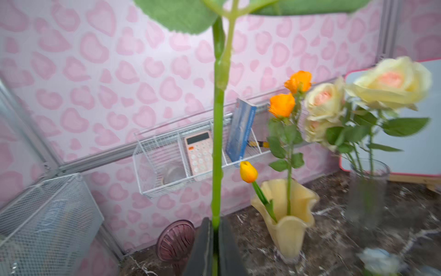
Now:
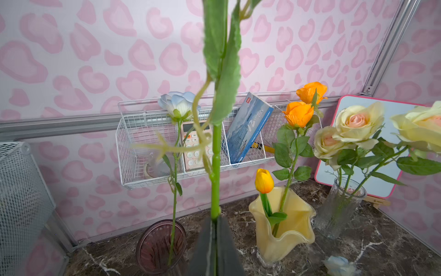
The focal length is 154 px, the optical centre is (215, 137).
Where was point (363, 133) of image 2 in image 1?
[329, 108]
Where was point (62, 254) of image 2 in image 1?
[116, 262]
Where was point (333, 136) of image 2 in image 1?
[309, 117]
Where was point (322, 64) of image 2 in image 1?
[313, 51]
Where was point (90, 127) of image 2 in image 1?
[119, 155]
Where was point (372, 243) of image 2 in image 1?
[426, 231]
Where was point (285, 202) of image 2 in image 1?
[291, 192]
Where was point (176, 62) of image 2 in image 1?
[173, 91]
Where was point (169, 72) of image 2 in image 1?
[169, 99]
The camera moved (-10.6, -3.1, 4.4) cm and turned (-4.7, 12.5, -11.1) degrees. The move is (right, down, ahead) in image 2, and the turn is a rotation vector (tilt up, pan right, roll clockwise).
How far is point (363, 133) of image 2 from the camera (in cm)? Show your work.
In image 1: (329, 108)
Lens distortion: small
Corrected for the turn = (329, 108) rotated by (4.7, -12.5, 11.1) degrees = (289, 116)
Disparity in x = 289 - 363 = -74 px
Pixels from centre = 289 - 215 = 74 px
Depth = (focal length * move right - pixels from centre * move ahead) / disparity = (154 * (-10.6) - 74 * 4.4) / (-74) = (-1632.4 - 325.6) / (-74) = -1958 / (-74) = 26.5 cm
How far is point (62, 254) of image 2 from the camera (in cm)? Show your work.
In image 1: (116, 262)
Lens distortion: small, but non-square pixels can throw off triangulation
Estimated depth ≈ 49.3 cm
